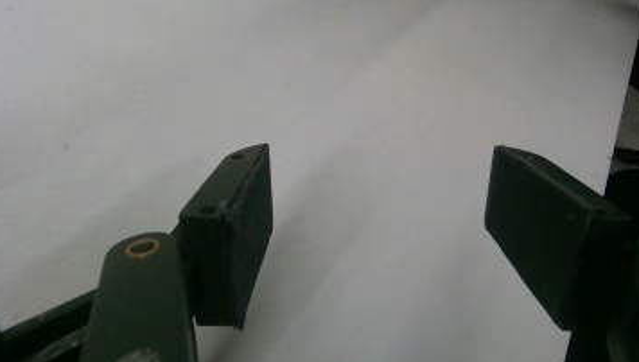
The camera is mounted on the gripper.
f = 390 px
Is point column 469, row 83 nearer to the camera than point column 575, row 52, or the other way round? point column 469, row 83
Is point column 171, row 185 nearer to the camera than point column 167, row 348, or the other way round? point column 167, row 348
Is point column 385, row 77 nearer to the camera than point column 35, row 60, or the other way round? point column 35, row 60
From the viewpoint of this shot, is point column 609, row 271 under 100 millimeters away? yes
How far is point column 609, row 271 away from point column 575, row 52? ~250 millimeters
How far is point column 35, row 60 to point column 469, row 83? ~195 millimeters
